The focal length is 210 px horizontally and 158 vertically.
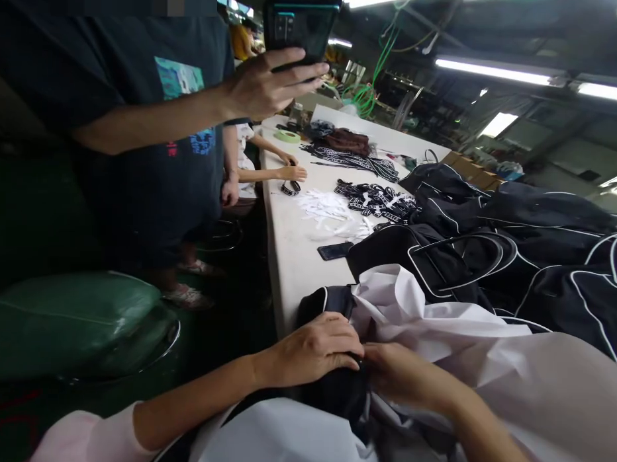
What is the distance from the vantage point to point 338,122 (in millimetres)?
1705

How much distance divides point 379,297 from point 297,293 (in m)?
0.310

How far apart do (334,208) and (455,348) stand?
0.852 metres

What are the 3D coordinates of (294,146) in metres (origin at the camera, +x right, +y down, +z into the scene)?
(-0.097, -0.820, 1.542)

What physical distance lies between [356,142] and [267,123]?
765 mm

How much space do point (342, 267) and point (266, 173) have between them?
1.973ft

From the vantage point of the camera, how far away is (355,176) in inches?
52.64

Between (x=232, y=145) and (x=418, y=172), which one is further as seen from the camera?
(x=418, y=172)

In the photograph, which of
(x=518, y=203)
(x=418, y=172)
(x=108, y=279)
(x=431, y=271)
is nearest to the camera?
(x=431, y=271)

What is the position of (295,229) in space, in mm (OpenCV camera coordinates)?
(-49, -7, 851)

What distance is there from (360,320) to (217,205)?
0.711 metres

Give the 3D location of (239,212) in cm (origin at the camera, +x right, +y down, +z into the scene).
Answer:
(-37.8, -14.2, 124.8)

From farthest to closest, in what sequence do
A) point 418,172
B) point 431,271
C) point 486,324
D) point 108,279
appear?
point 418,172 → point 108,279 → point 431,271 → point 486,324

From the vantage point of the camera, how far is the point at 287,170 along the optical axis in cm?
93.8

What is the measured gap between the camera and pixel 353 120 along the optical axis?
5.748ft

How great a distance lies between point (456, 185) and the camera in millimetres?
1154

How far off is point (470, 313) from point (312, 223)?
68.3 centimetres

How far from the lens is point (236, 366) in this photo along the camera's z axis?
270mm

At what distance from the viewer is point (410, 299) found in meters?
0.326

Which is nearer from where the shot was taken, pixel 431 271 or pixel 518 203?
pixel 431 271

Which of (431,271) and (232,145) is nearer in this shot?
(431,271)

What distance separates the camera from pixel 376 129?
1.897 m

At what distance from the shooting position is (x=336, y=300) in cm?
37.4
